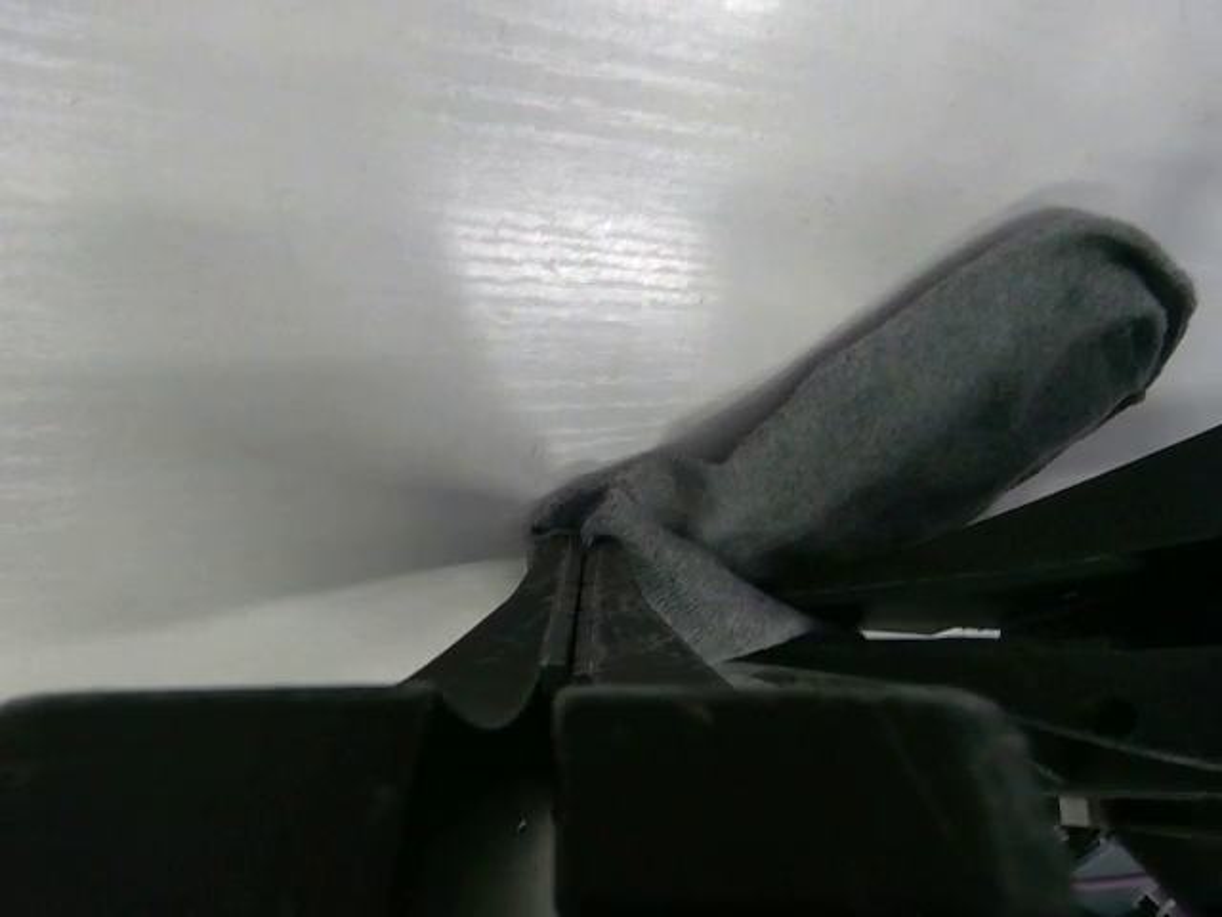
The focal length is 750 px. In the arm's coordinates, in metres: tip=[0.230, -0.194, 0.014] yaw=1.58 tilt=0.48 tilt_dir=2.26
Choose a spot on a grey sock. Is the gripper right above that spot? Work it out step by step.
Grey sock: at (1051, 333)
Where the gripper would land: (575, 530)
Offset right in the picture ~ 0.110 m
Offset up in the picture ~ 0.029 m
Picture right, in the arm's axes = (cos(yaw), sin(yaw)) = (cos(1.58), sin(1.58)) = (-0.009, 1.000)
Picture up, in the arm's axes = (-sin(yaw), cos(yaw)) = (-1.000, -0.009)
Move = offset right * picture right + offset up * picture up = 0.110 * (-0.009, 1.000) + 0.029 * (-1.000, -0.009) = (-0.030, 0.110) m
Goal = tip + move = (0.230, -0.194) + (-0.030, 0.110) = (0.200, -0.084) m
Distance to move = sqrt((-0.030)**2 + 0.110**2) = 0.114 m
Lined up (within 0.02 m)? 0.114 >= 0.02, so no
